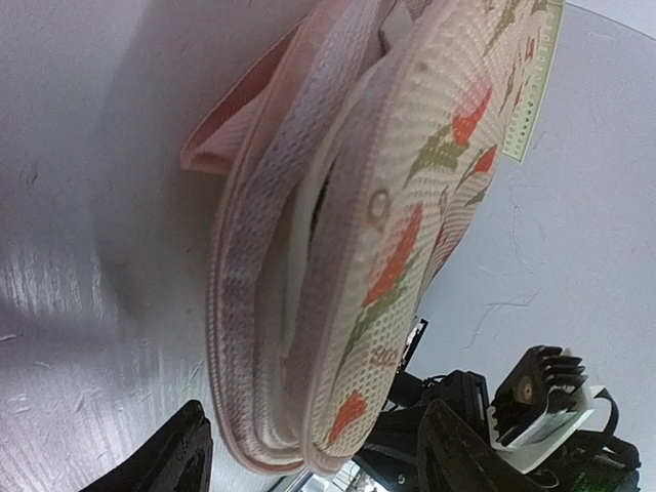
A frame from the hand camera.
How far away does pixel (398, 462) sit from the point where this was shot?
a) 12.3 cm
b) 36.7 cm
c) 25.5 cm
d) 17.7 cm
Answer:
d) 17.7 cm
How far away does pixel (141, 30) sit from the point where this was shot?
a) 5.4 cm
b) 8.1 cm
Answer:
a) 5.4 cm
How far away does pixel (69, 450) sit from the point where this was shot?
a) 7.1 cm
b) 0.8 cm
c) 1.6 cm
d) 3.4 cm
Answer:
a) 7.1 cm
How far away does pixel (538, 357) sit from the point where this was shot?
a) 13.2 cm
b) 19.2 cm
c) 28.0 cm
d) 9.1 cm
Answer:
a) 13.2 cm
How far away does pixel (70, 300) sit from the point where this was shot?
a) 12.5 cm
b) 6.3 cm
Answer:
b) 6.3 cm
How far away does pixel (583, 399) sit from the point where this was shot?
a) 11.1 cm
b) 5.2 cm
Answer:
a) 11.1 cm
